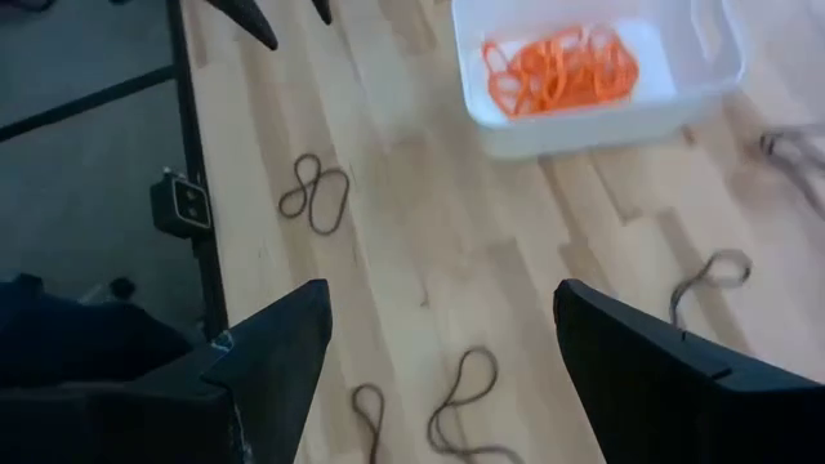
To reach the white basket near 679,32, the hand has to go right.
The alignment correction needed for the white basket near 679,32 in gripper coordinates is 22.0 centimetres to the right and 8.9 centimetres up.
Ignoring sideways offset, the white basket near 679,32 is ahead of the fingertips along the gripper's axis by 29.8 centimetres.
